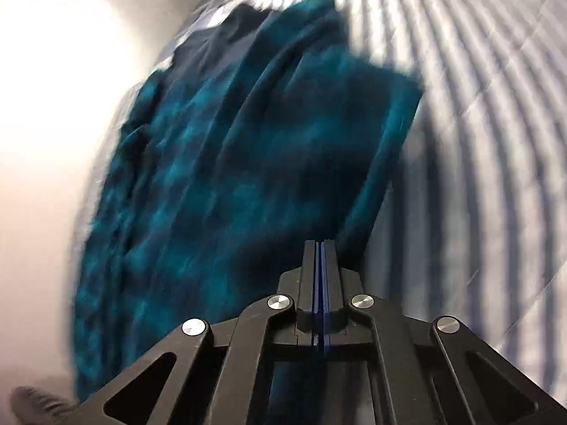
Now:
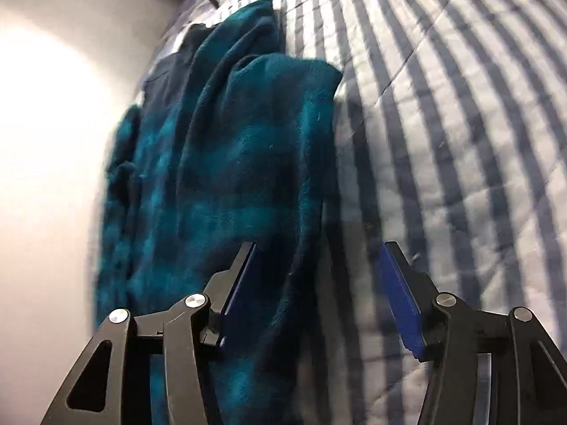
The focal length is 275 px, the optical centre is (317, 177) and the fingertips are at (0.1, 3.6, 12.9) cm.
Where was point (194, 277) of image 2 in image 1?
[228, 265]
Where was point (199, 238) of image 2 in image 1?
[239, 223]
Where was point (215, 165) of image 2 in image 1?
[273, 148]
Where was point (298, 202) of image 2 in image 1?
[362, 205]
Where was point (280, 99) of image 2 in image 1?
[359, 96]
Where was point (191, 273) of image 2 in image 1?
[225, 260]
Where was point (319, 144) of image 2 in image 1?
[396, 151]
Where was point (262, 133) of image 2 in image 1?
[335, 126]
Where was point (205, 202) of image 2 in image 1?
[253, 186]
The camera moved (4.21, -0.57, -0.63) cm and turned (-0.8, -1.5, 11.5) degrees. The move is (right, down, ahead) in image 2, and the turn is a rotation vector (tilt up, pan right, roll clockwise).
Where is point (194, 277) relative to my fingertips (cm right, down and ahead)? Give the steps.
Match in image 1: (228, 265)
Lens distortion: too large to triangulate
Estimated depth ~ 16.2 cm
Right of the camera ~ -8.3 cm
Down from the camera ~ 6.7 cm
From the fingertips = (right, down, depth) - fingertips = (-8.3, 6.7, 16.2) - (0.1, 3.6, 12.9) = (-8.4, 3.1, 3.3) cm
If I closed now, would that point be between the fingertips? no
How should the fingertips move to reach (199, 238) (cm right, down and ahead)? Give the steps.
Match in image 1: (239, 223)
Lens distortion: too large to triangulate
Estimated depth ~ 16.9 cm
Right of the camera ~ -7.9 cm
Down from the camera ~ 4.0 cm
From the fingertips = (right, down, depth) - fingertips = (-7.9, 4.0, 16.9) - (0.1, 3.6, 12.9) = (-8.0, 0.4, 4.0) cm
If I closed now, would that point be between the fingertips? no
